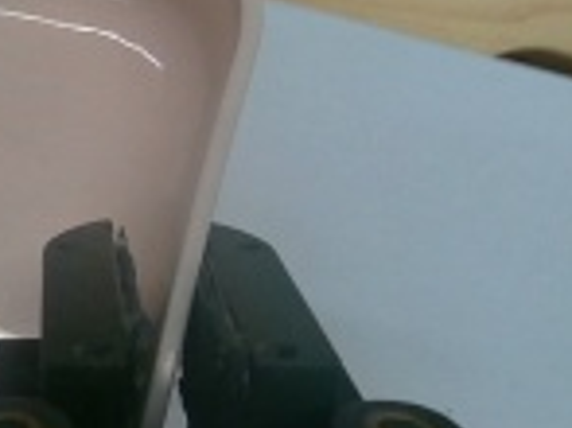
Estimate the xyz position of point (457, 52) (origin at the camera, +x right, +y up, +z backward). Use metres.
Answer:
(0.045, 0.044, -0.253)

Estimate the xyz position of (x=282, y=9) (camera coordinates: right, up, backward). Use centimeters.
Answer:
(-0.2, 5.8, -25.1)

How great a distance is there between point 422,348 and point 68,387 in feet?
0.523

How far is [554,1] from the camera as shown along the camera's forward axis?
288mm

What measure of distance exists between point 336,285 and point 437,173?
0.042 meters

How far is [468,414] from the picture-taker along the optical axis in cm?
21.9

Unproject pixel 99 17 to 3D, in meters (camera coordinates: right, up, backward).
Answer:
(-0.027, 0.029, -0.121)

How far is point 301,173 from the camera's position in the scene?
9.20 inches

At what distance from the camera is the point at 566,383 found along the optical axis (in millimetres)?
225

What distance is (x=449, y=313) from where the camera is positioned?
22.7 centimetres

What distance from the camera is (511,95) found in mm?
251

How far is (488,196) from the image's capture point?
239mm

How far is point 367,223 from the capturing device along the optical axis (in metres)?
0.232

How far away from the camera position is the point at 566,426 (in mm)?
222

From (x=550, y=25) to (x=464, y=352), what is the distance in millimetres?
115

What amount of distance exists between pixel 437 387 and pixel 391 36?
0.098 metres

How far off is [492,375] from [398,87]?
0.264 feet
